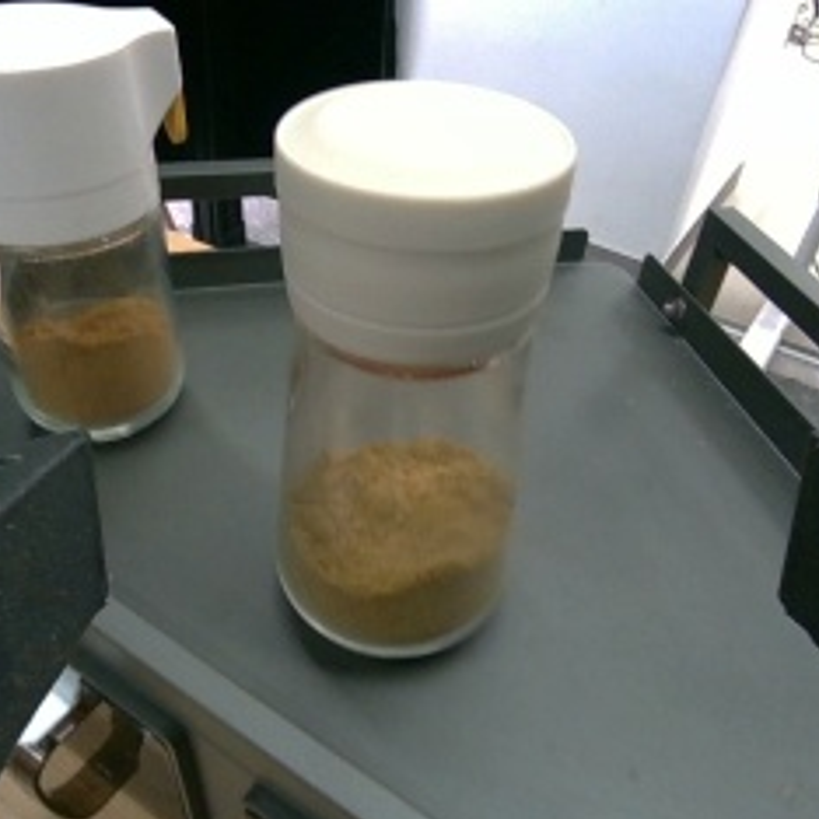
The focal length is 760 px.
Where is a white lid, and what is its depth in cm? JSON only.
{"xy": [43, 78], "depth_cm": 17.8}
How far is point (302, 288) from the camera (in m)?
0.141
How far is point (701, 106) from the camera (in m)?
1.581
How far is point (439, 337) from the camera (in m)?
0.137
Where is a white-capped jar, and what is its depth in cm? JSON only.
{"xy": [421, 166], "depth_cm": 12.9}
